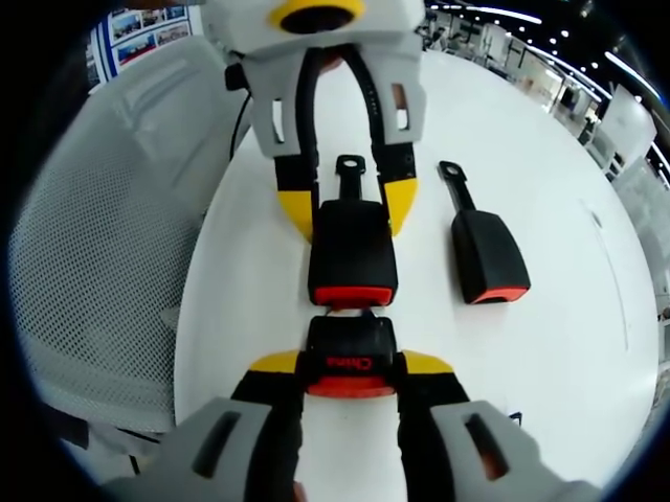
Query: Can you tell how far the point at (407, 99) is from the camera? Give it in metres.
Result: Close to 0.091 metres.
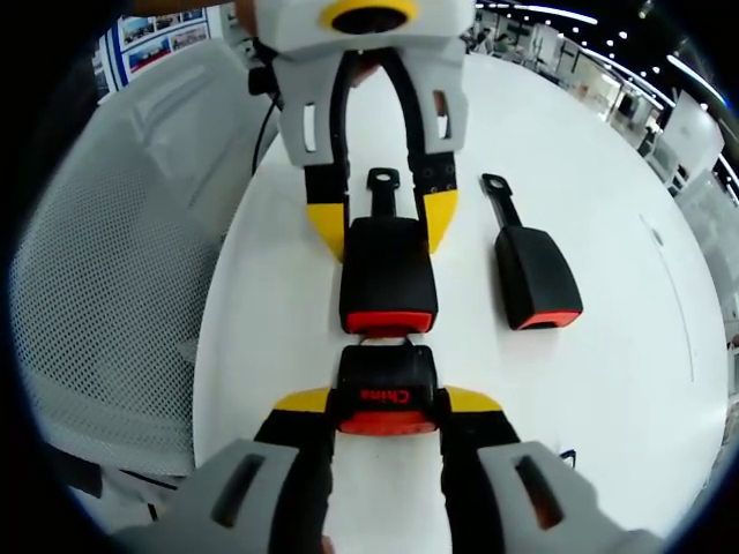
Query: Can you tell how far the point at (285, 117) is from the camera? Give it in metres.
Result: Close to 0.096 metres.
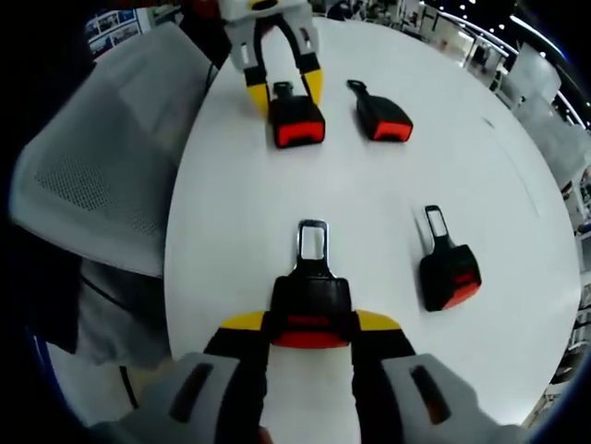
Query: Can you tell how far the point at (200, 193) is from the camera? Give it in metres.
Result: Close to 0.167 metres.
